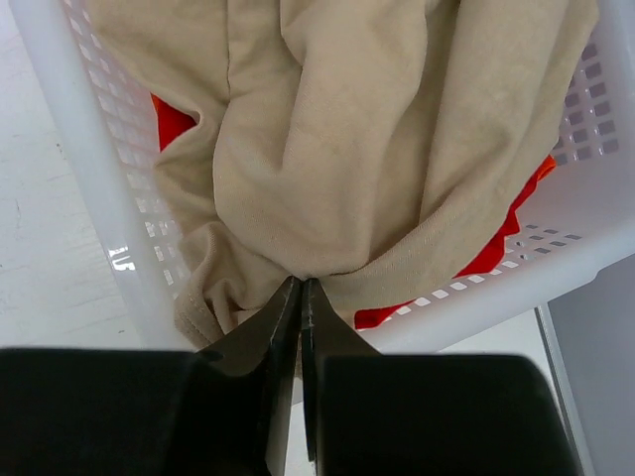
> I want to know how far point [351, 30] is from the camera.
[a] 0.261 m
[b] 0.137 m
[b] 0.137 m
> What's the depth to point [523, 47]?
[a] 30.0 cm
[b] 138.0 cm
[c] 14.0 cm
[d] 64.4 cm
[c] 14.0 cm
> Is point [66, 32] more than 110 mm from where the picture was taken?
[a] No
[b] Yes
[b] Yes
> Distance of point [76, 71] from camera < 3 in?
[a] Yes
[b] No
[b] No
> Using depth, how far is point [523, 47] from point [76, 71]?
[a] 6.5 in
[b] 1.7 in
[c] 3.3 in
[a] 6.5 in
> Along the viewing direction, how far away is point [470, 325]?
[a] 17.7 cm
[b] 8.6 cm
[a] 17.7 cm
